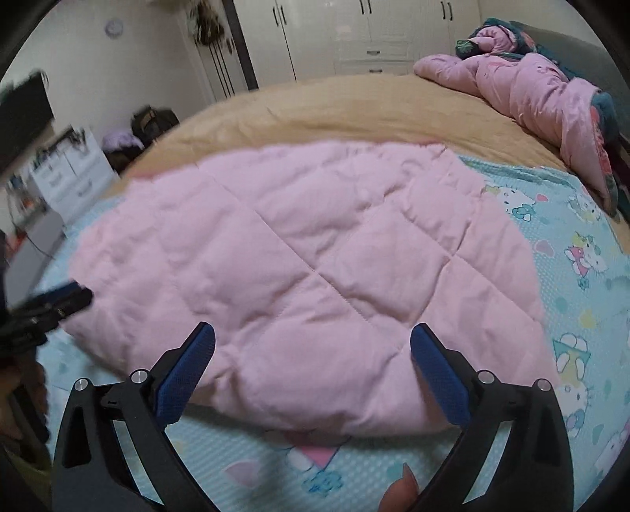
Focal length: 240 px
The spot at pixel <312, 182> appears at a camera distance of 18.6 cm.
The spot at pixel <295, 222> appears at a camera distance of 16.1 cm.
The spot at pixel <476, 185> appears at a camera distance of 18.0 cm.
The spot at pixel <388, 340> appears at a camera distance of 11.5 cm.
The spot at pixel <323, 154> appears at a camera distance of 22.9 cm.
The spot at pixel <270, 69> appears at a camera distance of 183.7 cm.
